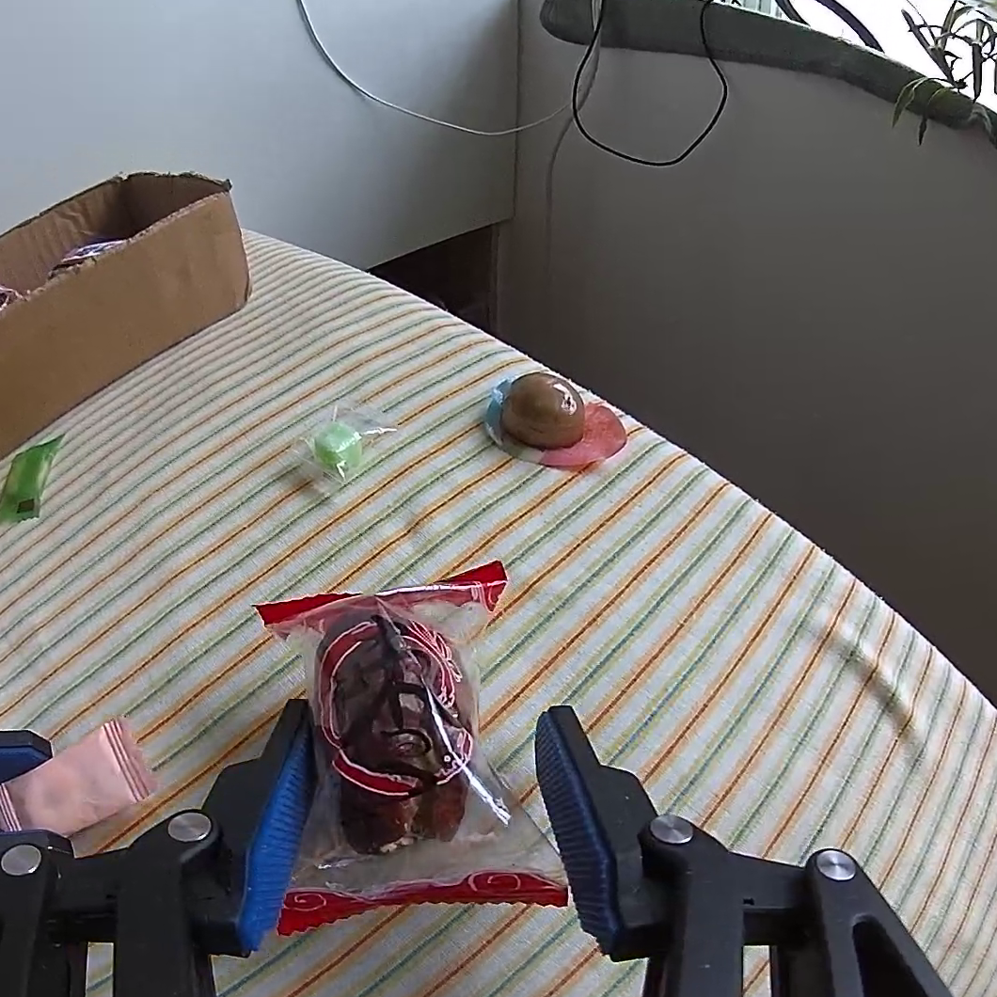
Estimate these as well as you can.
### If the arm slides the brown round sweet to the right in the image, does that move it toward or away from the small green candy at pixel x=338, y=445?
Away from

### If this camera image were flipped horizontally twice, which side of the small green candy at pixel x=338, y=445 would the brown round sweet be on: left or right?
Right

